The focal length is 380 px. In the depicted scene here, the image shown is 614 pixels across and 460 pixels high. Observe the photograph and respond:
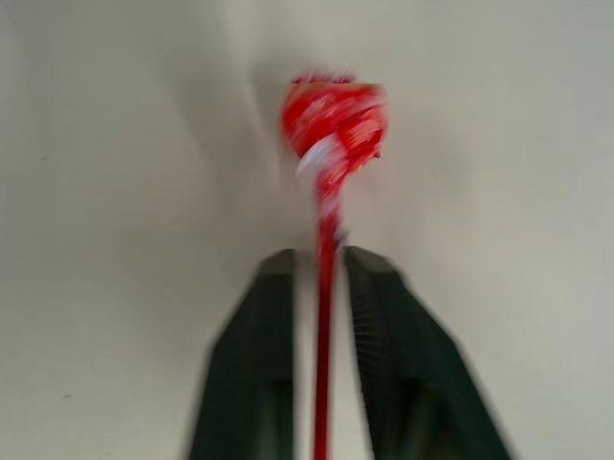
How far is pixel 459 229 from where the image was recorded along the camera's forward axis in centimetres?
10.6

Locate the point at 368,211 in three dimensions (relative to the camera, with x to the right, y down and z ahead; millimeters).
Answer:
(19, -5, 106)

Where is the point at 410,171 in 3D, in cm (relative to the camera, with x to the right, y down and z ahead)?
(3.1, -1.6, 10.8)

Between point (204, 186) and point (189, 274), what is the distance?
0.082 ft

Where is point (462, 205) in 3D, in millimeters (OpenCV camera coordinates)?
(46, -6, 108)

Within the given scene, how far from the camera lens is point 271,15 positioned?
0.11m

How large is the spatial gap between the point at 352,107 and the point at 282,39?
36 mm

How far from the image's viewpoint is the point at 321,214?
0.317 feet

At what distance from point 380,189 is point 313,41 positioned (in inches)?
1.87

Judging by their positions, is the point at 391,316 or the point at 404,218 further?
the point at 404,218

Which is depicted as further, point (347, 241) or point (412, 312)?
point (347, 241)

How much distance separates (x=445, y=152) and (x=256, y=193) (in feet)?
0.18

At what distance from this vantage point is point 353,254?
0.294ft

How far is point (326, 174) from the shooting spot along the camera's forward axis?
3.73 inches

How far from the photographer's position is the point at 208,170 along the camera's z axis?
0.10 metres

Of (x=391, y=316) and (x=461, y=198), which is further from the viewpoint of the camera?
(x=461, y=198)

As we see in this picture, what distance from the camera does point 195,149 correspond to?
10.5 cm

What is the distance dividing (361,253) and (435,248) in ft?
0.09

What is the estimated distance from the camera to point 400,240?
0.10 metres

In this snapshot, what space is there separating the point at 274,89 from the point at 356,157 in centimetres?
3.4

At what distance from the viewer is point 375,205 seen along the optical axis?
0.348ft
